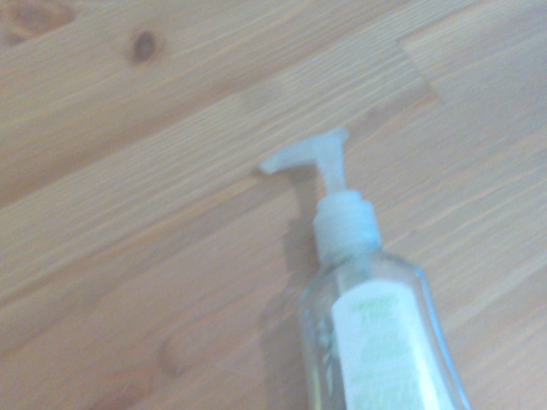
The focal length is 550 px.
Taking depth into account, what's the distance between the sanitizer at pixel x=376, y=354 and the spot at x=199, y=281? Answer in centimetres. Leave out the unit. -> 9.2
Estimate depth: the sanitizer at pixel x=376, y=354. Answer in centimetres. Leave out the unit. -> 18.6
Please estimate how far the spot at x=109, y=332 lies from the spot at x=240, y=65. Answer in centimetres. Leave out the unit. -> 15.0
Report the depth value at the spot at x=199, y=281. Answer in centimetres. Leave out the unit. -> 24.5
